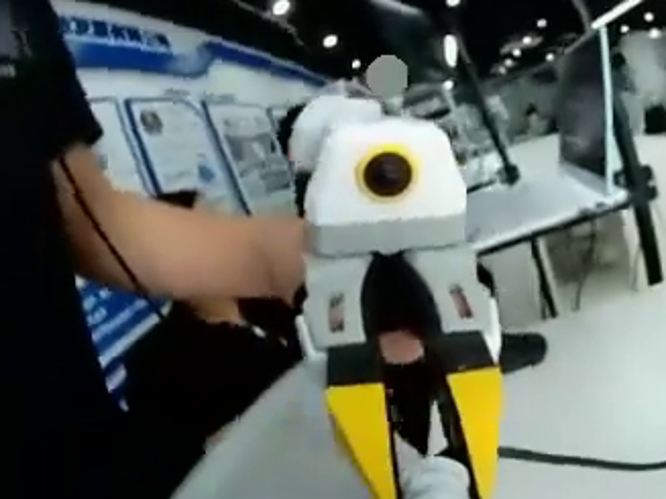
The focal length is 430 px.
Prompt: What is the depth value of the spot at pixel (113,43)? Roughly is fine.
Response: around 69 inches

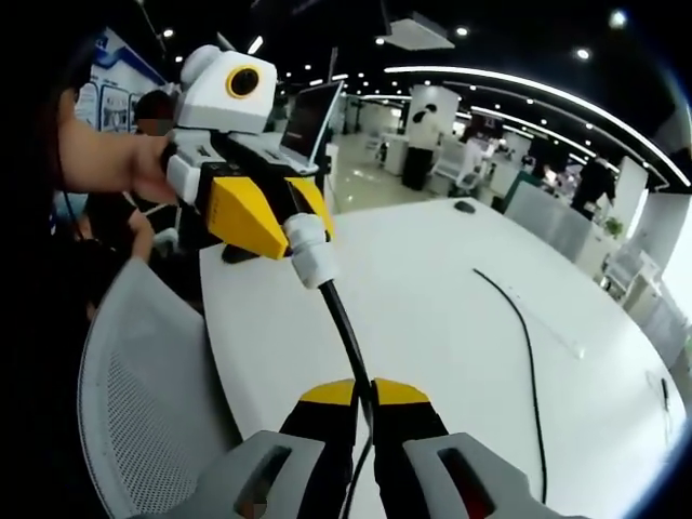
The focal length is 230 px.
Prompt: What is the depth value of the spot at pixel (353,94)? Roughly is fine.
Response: around 183 inches

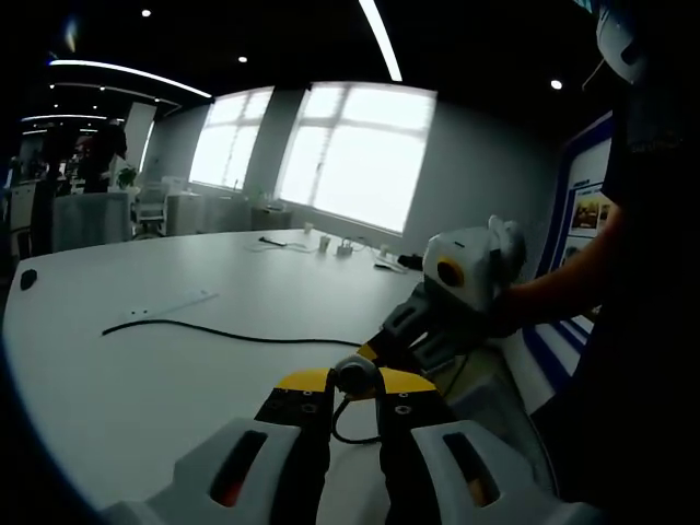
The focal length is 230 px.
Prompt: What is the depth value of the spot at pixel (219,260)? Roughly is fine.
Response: around 32 inches

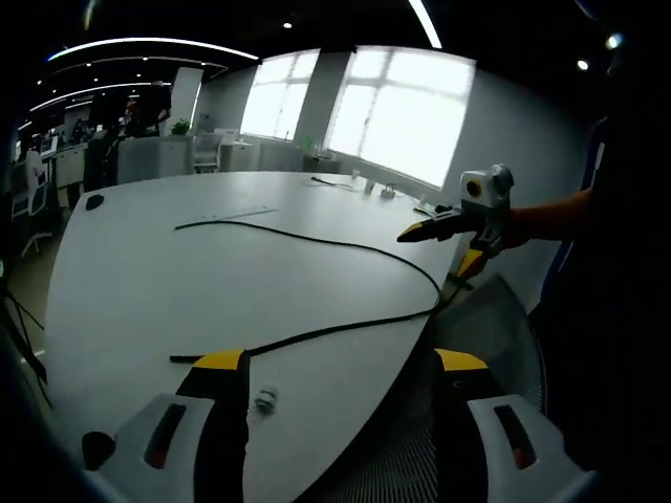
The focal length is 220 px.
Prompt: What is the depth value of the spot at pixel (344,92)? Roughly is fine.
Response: around 106 inches

